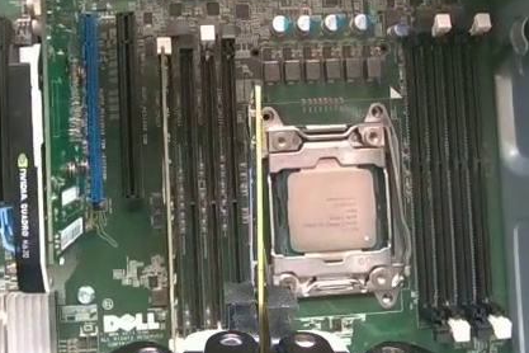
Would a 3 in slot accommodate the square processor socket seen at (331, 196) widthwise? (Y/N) Y.
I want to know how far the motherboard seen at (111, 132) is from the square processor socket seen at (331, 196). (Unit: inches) 4.4 in.
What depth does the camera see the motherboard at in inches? 9.7 in.
